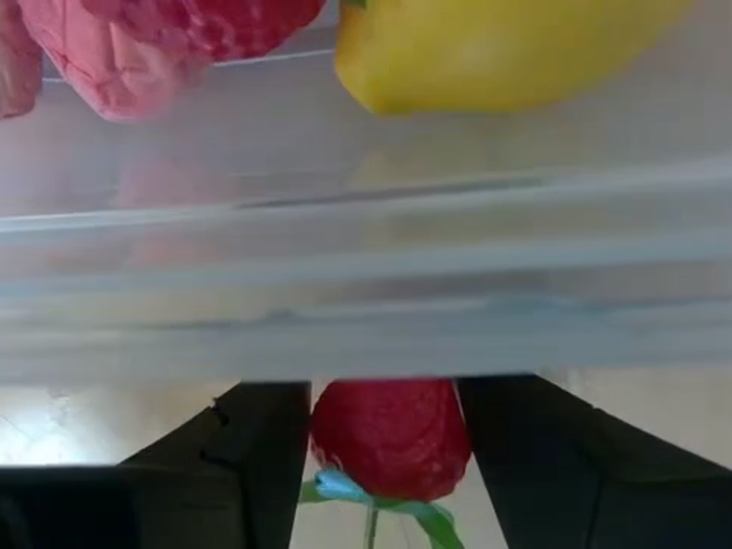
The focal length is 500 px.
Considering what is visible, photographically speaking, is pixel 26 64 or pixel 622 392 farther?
pixel 622 392

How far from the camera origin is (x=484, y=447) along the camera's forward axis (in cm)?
9.1

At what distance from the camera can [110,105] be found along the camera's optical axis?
3.00 inches

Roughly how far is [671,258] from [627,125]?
0.030 m

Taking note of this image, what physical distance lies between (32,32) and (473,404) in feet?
0.317

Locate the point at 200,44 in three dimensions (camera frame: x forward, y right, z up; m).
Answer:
(0.071, -0.024, 0.033)

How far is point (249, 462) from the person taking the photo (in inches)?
2.30

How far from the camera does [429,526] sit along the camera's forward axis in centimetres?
12.7

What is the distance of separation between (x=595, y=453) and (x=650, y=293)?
0.194ft

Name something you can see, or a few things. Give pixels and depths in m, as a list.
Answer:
- red strawberry (391, 435): 0.087 m

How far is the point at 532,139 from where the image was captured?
99mm

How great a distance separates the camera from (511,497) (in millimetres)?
81

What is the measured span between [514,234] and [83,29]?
0.085 metres

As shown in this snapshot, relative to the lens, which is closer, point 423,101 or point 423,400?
point 423,101

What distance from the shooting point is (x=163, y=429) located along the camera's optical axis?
12.5cm

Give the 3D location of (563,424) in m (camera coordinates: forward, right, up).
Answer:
(0.070, 0.028, -0.021)

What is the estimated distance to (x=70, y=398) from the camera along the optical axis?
12.4 centimetres

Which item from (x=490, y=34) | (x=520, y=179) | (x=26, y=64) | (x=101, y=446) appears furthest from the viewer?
(x=101, y=446)
